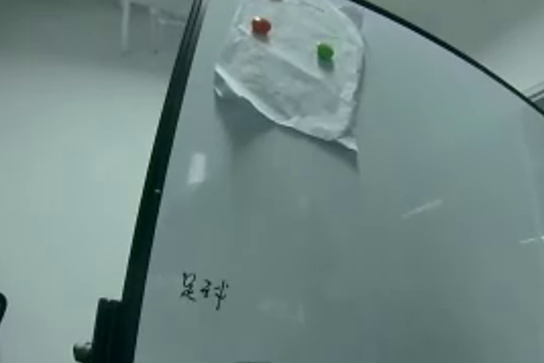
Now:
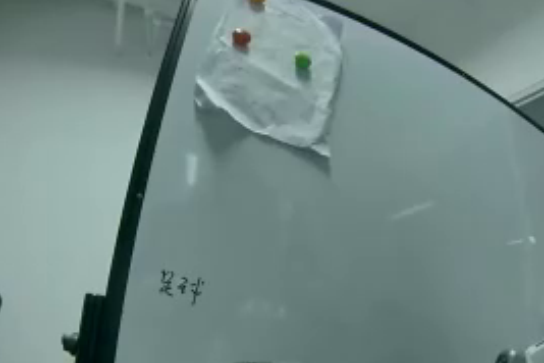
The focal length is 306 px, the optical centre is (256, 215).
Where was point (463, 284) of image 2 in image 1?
[489, 283]
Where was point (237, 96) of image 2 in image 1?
[258, 86]
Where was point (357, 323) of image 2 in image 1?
[386, 325]
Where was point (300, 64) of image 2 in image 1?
[322, 54]
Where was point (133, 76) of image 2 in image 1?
[139, 76]
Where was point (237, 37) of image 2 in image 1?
[256, 26]
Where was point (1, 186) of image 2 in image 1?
[7, 187]
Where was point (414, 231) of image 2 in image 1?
[441, 229]
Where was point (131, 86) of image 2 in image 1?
[137, 86]
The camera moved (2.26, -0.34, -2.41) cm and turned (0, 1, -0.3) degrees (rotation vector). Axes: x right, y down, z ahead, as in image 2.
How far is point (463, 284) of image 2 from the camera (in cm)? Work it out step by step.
In image 1: (489, 283)
Lens distortion: too large to triangulate
Depth ~ 46.7 cm
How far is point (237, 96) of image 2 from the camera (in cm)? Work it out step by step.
In image 1: (258, 86)
Lens distortion: too large to triangulate
Depth ~ 40.3 cm
